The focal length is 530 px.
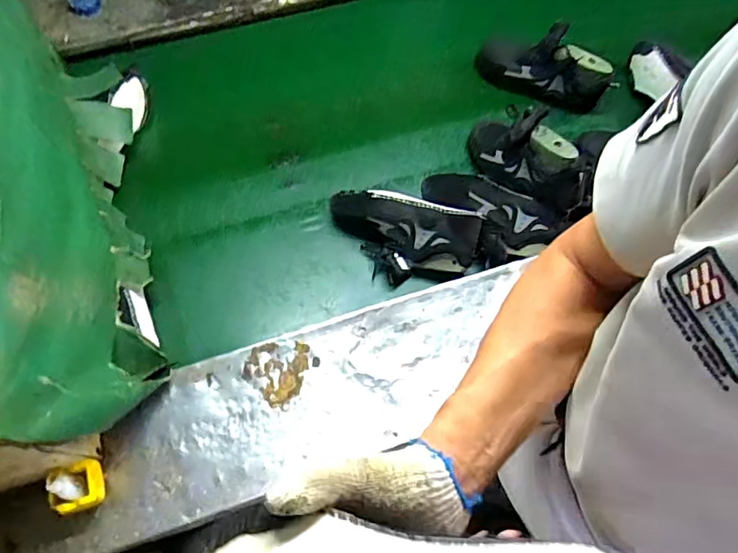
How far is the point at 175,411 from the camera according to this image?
821mm

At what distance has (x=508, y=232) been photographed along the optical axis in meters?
0.957

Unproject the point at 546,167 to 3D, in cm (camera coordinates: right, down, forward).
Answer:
(31.6, -19.4, 93.0)

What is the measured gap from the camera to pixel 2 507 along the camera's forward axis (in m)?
0.768

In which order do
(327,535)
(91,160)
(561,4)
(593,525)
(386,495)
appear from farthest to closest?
(561,4), (91,160), (593,525), (386,495), (327,535)

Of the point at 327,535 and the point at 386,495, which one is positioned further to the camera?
the point at 386,495

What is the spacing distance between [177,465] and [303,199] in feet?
1.770

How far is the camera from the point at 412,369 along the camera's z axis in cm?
87.0

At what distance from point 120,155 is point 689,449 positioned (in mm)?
1026

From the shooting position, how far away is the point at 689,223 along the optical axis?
278 mm

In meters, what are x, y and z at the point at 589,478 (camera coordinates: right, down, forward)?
(0.172, 0.157, 0.408)

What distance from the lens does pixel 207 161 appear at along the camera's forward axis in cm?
115.0

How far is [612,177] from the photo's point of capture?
0.361 m

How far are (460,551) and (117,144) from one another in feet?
3.167

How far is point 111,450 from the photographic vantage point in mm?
795

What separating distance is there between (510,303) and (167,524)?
602mm

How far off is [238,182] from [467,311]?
52.2 centimetres

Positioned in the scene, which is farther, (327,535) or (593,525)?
(593,525)

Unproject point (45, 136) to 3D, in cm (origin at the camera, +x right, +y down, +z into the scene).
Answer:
(-51.1, -22.2, 83.1)

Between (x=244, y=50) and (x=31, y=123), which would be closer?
(x=31, y=123)

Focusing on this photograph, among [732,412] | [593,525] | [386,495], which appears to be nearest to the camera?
[732,412]

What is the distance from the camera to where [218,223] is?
101.8 centimetres

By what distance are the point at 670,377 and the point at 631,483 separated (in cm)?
11.2
